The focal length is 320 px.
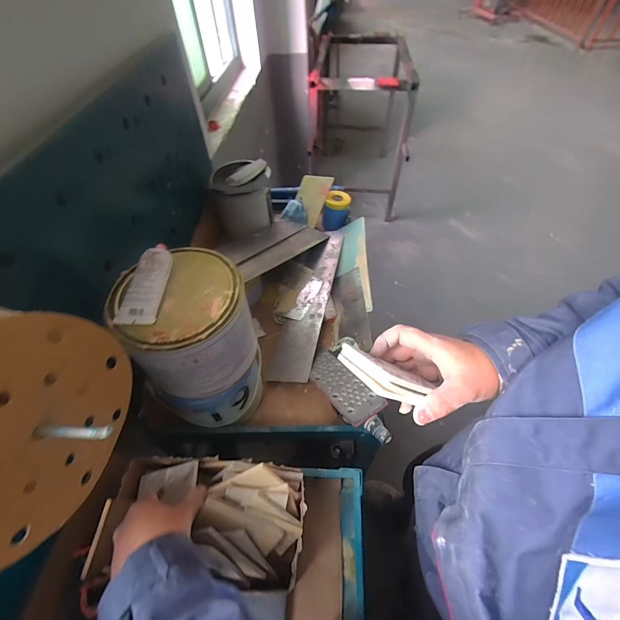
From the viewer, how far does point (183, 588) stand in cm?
25.1

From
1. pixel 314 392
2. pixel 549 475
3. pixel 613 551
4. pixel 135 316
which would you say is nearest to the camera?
pixel 613 551

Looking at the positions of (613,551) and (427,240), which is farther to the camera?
(427,240)

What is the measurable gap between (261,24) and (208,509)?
2.141 metres

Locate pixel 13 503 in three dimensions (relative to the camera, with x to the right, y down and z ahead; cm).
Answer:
(-17.3, 11.3, 18.5)

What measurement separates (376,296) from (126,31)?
4.644 ft

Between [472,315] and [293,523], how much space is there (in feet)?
5.583

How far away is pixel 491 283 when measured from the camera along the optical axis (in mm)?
1836

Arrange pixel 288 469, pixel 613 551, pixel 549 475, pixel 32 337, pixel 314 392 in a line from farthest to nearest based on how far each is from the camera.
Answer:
pixel 314 392 > pixel 288 469 > pixel 549 475 > pixel 32 337 > pixel 613 551

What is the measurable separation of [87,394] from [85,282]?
0.839ft

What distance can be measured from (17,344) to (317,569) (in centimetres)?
47.1

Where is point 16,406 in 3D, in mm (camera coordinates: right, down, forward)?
(-172, 57, 185)

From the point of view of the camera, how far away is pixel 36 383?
19.6 centimetres

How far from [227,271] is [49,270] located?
0.725ft

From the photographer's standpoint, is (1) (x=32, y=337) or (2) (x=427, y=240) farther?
(2) (x=427, y=240)

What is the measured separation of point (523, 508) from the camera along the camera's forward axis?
227 millimetres

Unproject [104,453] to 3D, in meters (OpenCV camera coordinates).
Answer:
(-0.160, 0.112, 0.246)

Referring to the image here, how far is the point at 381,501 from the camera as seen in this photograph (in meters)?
1.041

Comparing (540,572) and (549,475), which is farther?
(549,475)

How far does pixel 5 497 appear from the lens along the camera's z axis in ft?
0.590

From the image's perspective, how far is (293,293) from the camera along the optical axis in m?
0.747

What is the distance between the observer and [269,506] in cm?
37.9

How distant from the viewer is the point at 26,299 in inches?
14.96
